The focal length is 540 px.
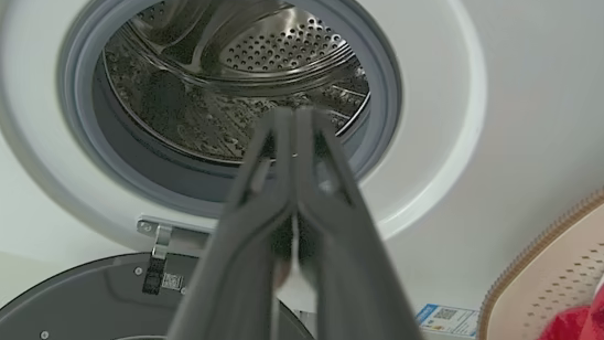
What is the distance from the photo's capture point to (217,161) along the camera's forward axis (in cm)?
69.5

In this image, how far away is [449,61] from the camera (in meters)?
0.51

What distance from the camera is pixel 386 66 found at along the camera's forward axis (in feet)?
1.67

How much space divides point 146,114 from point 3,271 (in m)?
0.84

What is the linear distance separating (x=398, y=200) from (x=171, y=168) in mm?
274

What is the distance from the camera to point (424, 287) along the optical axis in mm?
750

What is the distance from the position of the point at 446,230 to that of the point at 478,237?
0.04 meters

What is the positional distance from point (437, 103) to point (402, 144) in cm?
6.2

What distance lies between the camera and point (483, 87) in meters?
0.51

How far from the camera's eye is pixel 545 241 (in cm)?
57.7

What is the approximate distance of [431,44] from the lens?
0.49 m

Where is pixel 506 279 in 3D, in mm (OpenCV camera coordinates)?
(223, 118, 625)

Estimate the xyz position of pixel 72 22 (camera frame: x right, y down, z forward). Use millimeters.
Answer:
(-206, -131, 466)

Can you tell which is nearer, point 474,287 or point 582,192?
point 582,192

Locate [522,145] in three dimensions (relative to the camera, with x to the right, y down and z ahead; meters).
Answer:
(0.224, -0.026, 0.563)

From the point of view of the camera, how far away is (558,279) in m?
0.61

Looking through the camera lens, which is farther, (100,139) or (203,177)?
(203,177)

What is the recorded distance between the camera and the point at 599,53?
0.48 metres

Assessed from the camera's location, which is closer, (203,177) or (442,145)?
(442,145)

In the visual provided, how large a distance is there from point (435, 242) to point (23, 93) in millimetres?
489

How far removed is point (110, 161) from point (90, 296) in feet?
0.49
